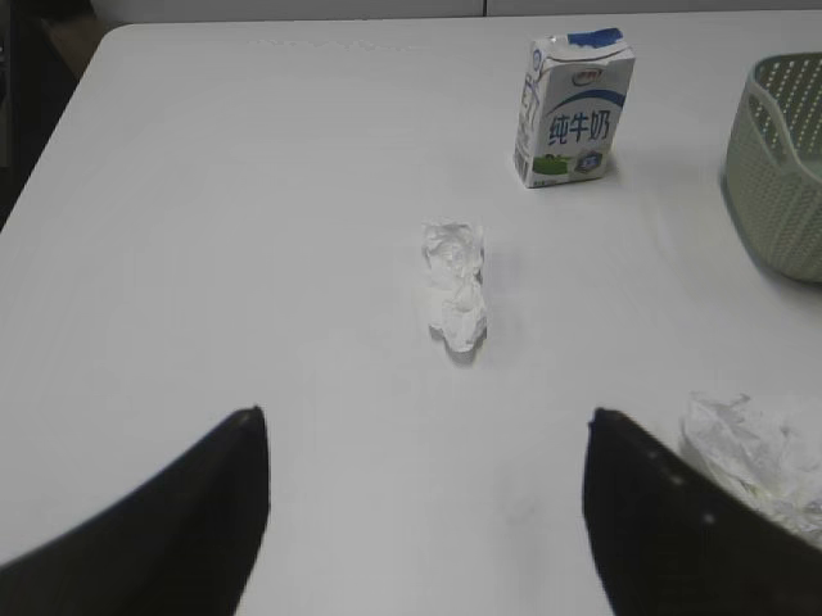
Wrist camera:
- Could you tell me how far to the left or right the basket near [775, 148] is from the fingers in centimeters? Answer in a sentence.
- The lateral shift required before the jaws line up with the basket is 23.0 cm to the right.
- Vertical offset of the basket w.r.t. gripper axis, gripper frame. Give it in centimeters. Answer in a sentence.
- In the end effector frame, the vertical misalignment between the approach axis and the basket is 1.4 cm up.
